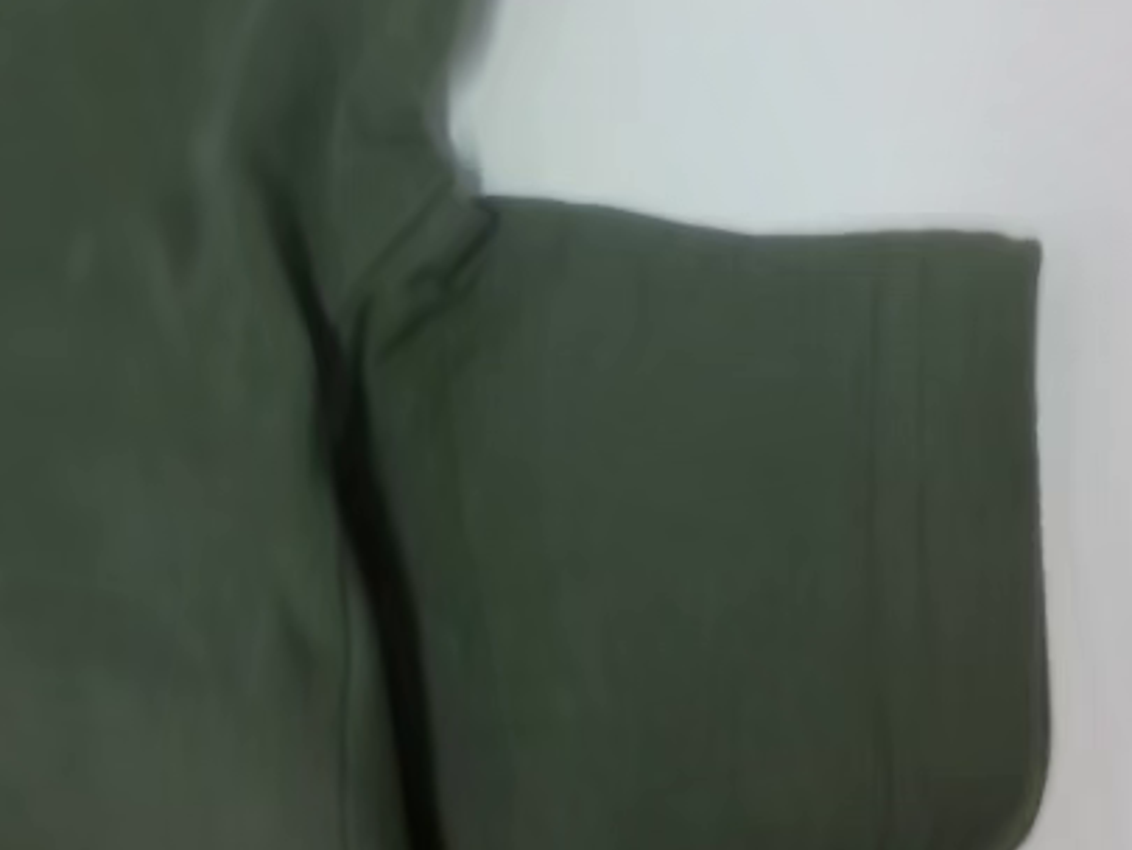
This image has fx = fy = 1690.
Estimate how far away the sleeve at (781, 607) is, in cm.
21.3
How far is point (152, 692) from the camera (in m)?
0.247
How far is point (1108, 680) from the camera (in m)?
0.205
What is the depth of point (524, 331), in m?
0.241
